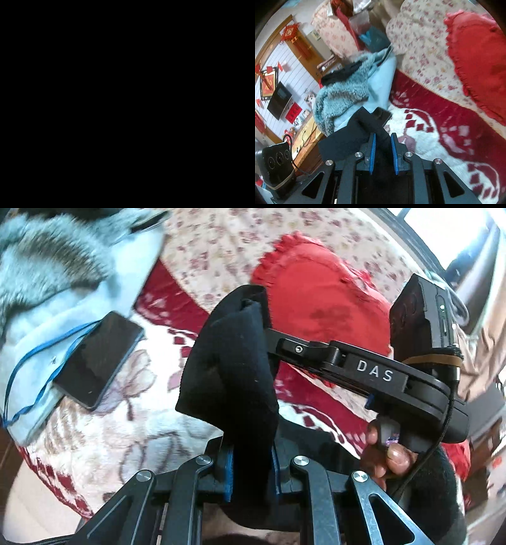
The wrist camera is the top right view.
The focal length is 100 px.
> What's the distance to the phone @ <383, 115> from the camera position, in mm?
It's roughly 337 mm from the lens.
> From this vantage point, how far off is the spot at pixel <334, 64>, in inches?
Roughly 44.3 in.
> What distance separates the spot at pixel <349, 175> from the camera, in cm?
The depth is 5.2 cm.
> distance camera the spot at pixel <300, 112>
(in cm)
Somewhere near 146.3 cm.
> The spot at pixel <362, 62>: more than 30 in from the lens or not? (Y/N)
N.
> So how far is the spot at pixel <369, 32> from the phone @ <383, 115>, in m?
Close to 0.738 m.
